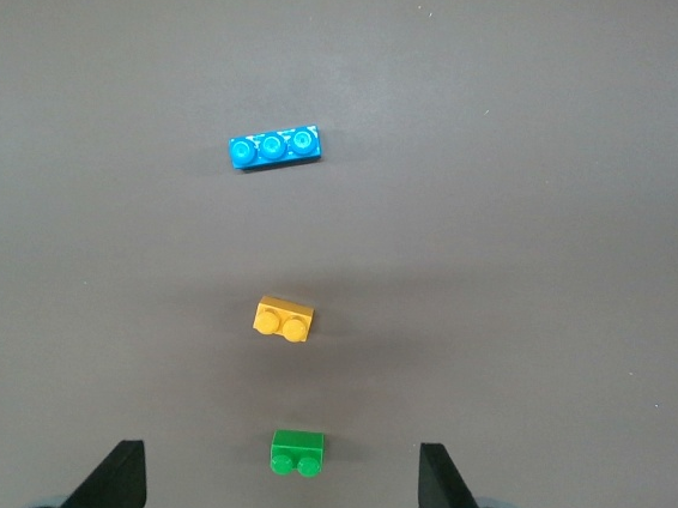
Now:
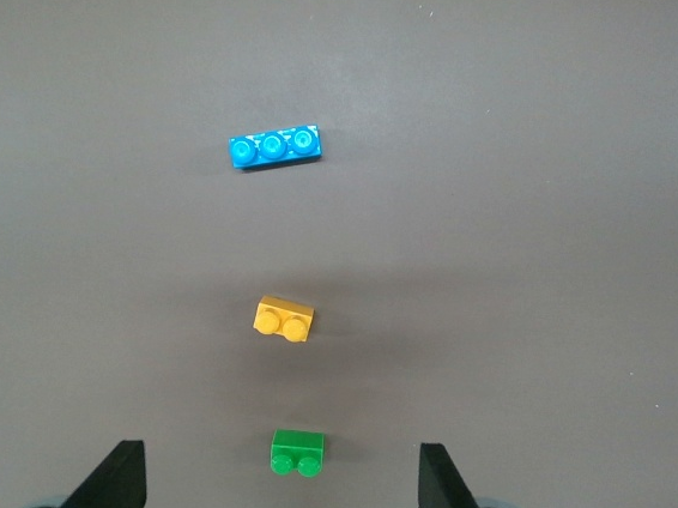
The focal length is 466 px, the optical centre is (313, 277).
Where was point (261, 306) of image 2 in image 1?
[261, 306]
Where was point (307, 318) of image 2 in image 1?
[307, 318]
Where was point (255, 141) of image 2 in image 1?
[255, 142]
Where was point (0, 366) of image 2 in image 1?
[0, 366]
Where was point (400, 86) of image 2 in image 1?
[400, 87]
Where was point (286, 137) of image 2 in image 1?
[286, 137]
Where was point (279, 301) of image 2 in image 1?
[279, 301]
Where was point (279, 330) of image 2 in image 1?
[279, 330]
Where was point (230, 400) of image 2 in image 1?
[230, 400]
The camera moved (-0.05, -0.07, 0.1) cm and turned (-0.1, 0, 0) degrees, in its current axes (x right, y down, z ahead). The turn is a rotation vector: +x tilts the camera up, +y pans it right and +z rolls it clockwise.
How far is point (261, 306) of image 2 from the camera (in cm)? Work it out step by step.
In image 1: (261, 306)
Lens distortion: small
Corrected for the turn = (261, 306) rotated by (0.1, 0, 0) degrees = (261, 305)
Shift in y = 305 - 306 = -1 px, too small to triangulate
Depth by eye: about 52.3 cm
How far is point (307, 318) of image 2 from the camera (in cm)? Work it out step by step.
In image 1: (307, 318)
Lens distortion: small
Corrected for the turn = (307, 318) rotated by (0.1, 0, 0) degrees = (307, 317)
Shift in y = 317 - 318 = -1 px, too small to triangulate
Depth by eye: about 52.4 cm
